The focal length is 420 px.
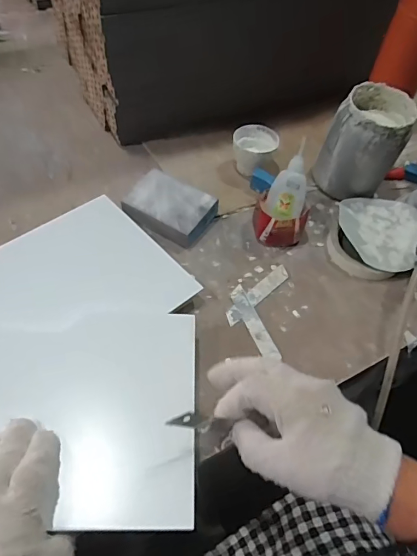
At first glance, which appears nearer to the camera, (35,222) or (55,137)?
(35,222)

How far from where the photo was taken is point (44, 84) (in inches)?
27.22

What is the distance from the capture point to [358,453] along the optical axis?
28.8 cm

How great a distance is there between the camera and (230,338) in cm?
43.9

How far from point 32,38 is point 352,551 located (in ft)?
2.978

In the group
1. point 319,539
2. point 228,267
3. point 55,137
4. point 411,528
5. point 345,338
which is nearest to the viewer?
point 411,528

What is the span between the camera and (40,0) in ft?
2.769

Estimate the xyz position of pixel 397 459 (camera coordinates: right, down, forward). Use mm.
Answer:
(132, 127, 296)

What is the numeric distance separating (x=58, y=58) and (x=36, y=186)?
326mm

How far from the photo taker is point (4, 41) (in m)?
0.761

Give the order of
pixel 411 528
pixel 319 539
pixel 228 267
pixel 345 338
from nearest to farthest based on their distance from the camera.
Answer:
pixel 411 528
pixel 319 539
pixel 345 338
pixel 228 267

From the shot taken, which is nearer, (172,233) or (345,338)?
(345,338)

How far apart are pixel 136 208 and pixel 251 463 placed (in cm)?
31.7

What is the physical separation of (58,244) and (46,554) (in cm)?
28.6

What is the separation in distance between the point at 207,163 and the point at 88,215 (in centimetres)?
20.5

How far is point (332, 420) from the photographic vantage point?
29.4 centimetres

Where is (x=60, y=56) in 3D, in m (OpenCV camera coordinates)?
(-0.260, -0.388, 0.746)

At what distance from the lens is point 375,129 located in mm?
492

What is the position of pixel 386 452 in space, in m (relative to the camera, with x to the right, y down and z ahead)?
(0.125, 0.123, 0.299)

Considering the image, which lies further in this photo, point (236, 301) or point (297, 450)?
point (236, 301)

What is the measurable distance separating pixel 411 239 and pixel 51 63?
64.4cm

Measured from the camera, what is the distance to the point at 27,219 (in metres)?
0.515

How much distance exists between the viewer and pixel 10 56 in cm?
72.8
